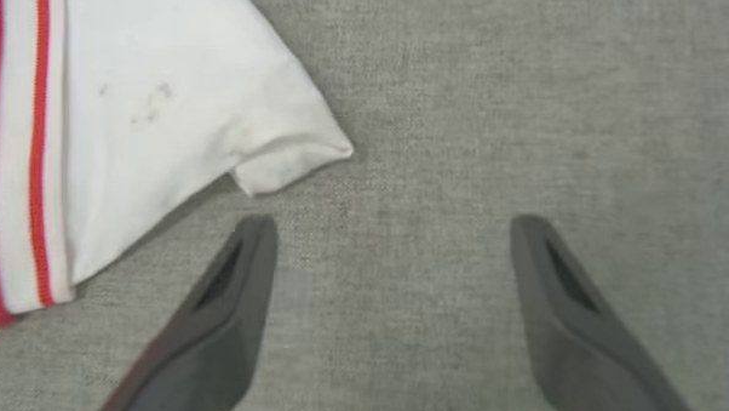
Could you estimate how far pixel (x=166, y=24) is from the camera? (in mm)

That's 157 mm.

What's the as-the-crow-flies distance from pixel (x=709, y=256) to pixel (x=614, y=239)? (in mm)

It's about 22 mm.

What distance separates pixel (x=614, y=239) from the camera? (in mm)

About 141 mm from the camera.

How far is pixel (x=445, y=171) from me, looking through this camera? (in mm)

Roughly 151 mm.

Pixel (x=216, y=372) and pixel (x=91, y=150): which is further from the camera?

Pixel (x=91, y=150), it's more distant.

